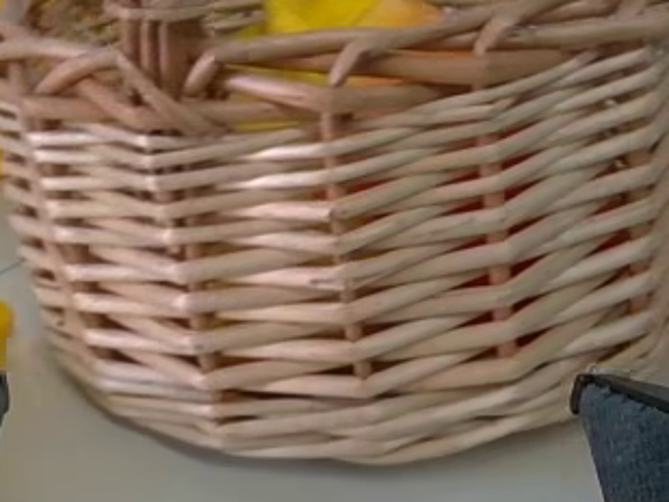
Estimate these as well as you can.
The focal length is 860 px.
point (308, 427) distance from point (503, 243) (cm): 5.9
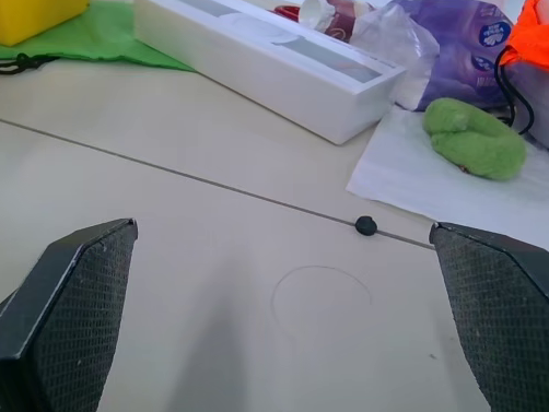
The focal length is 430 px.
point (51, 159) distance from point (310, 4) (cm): 29.0
